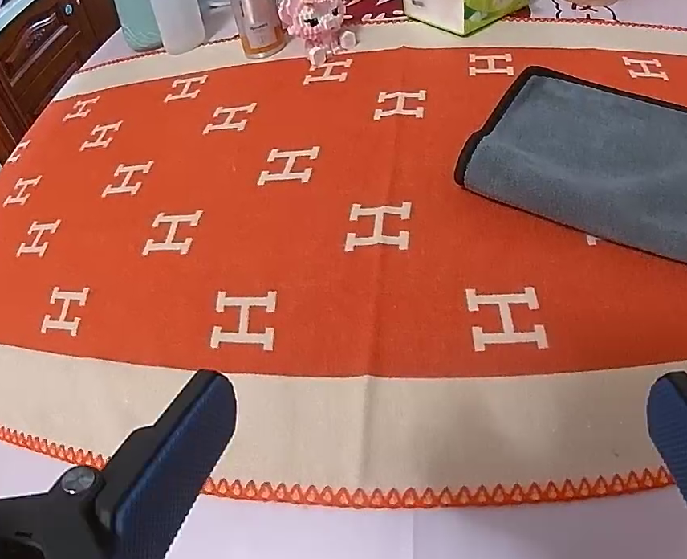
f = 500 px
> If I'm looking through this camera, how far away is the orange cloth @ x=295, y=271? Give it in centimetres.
35.2
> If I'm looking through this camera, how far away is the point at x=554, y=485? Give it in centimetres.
23.5
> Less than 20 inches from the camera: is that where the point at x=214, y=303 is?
yes
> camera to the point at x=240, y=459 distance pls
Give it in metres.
0.281
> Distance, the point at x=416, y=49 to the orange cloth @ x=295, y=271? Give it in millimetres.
306
